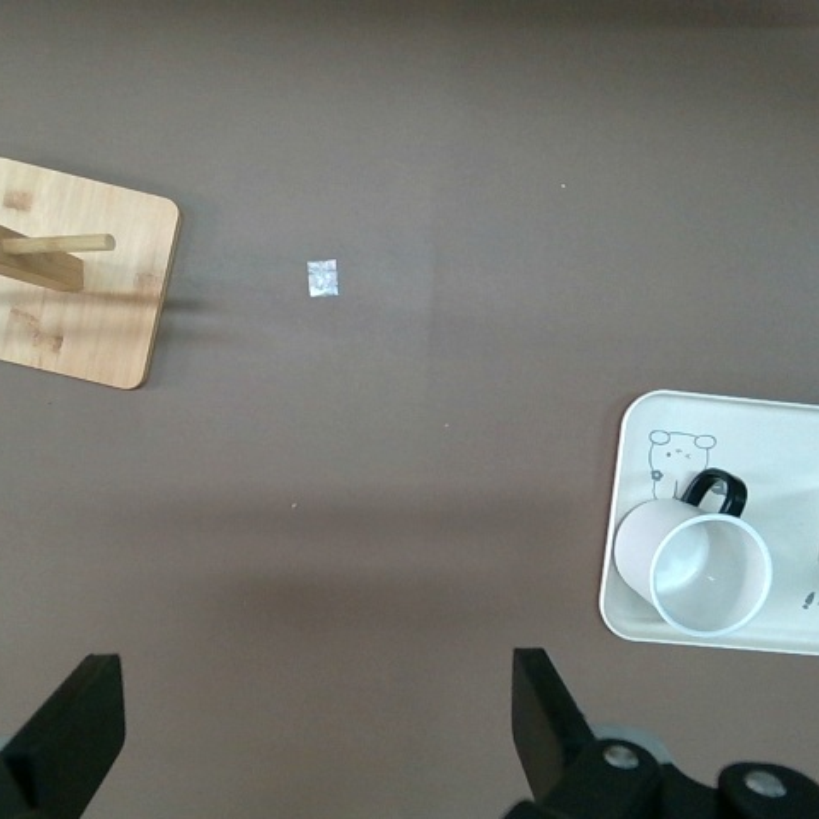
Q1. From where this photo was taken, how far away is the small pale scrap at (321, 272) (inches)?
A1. 21.9

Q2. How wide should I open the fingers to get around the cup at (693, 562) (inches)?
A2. 3.8

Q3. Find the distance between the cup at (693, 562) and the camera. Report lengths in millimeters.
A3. 582

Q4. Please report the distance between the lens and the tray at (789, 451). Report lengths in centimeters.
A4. 57.7

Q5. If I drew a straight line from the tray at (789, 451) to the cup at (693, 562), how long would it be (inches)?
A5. 5.1

